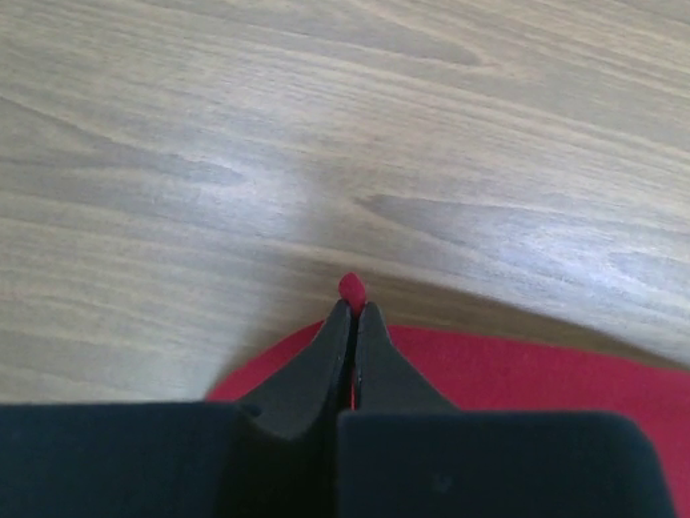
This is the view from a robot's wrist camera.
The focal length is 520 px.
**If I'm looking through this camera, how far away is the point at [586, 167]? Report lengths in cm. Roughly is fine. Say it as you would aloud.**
twenty-three centimetres

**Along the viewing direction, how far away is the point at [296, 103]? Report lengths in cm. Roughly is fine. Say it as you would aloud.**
twenty-two centimetres

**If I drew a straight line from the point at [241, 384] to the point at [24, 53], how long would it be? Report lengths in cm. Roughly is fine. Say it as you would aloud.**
sixteen centimetres

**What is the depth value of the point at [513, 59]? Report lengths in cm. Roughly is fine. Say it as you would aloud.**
twenty-two centimetres

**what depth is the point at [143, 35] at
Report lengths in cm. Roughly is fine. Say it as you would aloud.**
twenty-two centimetres

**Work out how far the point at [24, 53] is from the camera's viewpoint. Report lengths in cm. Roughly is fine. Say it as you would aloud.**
twenty-two centimetres

